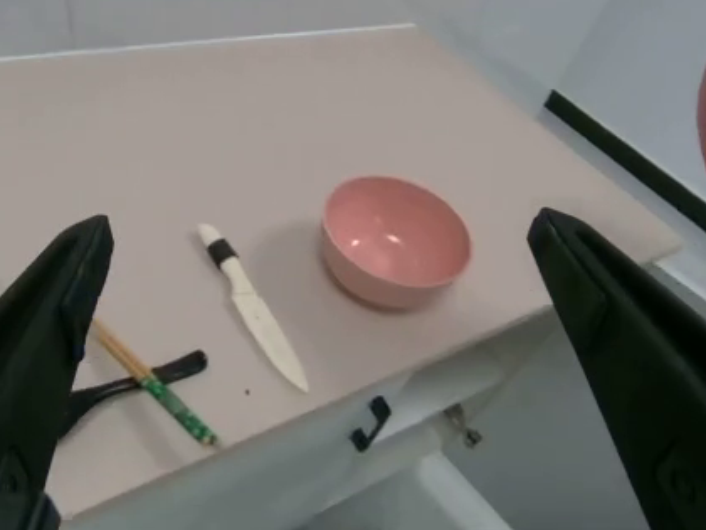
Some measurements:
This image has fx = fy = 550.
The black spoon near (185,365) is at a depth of forty-four centimetres.
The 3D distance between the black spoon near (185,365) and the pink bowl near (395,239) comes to twenty-six centimetres.
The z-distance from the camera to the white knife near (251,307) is fifty centimetres.
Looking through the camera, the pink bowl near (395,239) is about sixty centimetres away.
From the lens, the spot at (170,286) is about fifty centimetres away.
